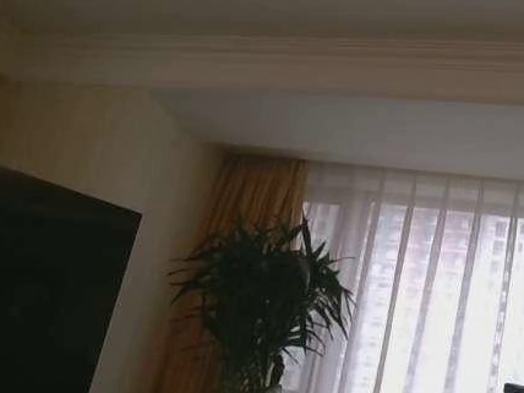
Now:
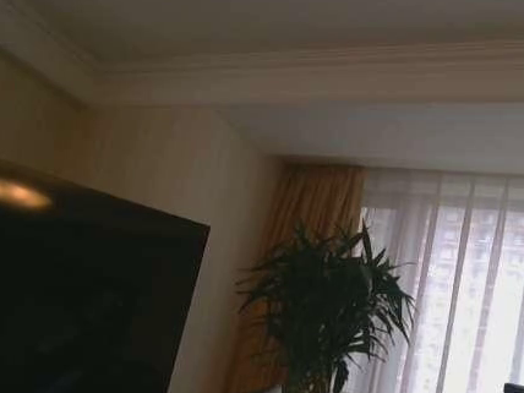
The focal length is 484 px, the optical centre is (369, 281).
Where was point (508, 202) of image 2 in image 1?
[449, 202]
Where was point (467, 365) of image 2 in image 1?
[405, 361]
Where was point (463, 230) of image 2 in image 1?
[404, 228]
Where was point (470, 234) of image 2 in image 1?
[411, 232]
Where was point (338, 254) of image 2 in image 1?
[277, 246]
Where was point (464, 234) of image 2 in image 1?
[405, 231]
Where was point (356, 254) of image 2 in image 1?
[296, 247]
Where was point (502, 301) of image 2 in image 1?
[441, 299]
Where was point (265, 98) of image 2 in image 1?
[204, 83]
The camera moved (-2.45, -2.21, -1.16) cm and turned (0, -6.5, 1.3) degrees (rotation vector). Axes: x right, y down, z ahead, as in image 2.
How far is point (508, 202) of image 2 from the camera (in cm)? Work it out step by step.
Same point in image 1: (449, 202)
Lens distortion: small
Corrected for the turn = (449, 202) rotated by (0, 6.5, -1.3) degrees = (505, 198)
Disparity in y = 198 - 202 = -4 px, too small to triangulate
Estimated depth ≈ 260.5 cm
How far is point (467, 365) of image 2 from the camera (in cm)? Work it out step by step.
Same point in image 1: (405, 361)
Lens distortion: small
Corrected for the turn = (405, 361) rotated by (0, 6.5, -1.3) degrees = (463, 361)
Disparity in x = 463 - 467 = -4 px, too small to triangulate
Estimated depth ≈ 245.4 cm
